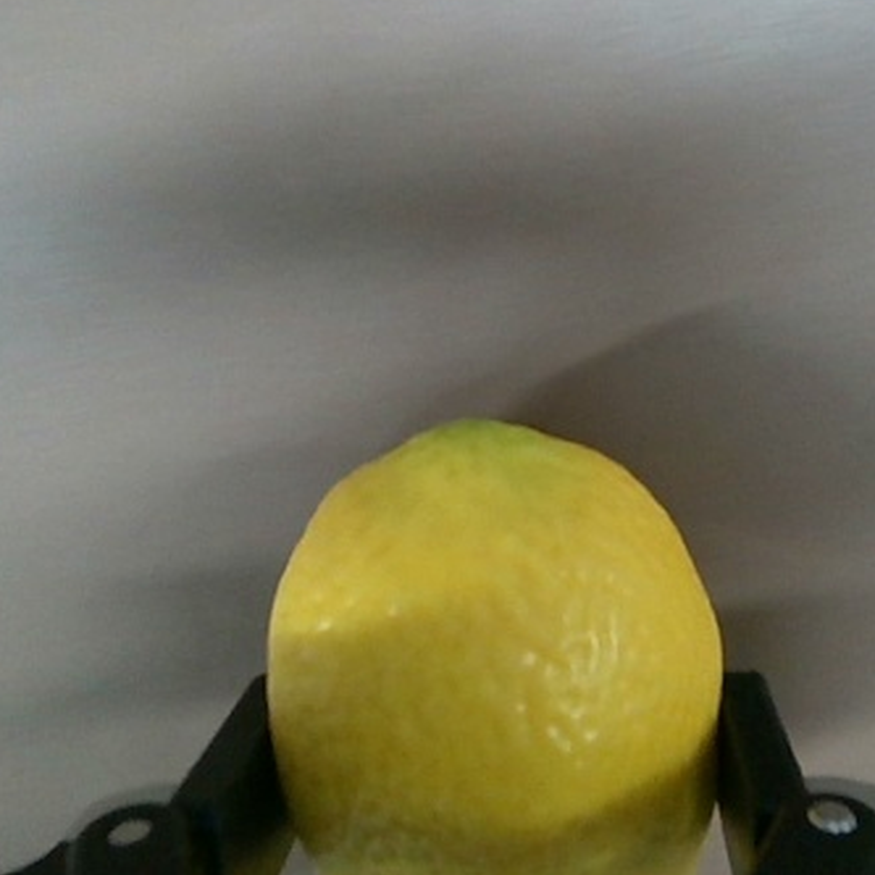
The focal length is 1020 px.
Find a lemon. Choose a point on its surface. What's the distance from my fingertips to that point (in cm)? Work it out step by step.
Where the fingertips would meet: at (509, 710), depth ≈ 16.4 cm
Lemon: at (497, 645), depth ≈ 12.7 cm
Forward = object depth − fingertip depth = 12.7 − 16.4 = -3.7 cm
Right of the fingertips ≈ 0.1 cm
Down from the fingertips ≈ -2.2 cm
Distance = √(forward² + right² + down²) = √((-3.7)² + 0.1² + (-2.2)²) = 4.3 cm
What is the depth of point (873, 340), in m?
0.160
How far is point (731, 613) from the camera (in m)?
0.174
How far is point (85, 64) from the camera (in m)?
0.154
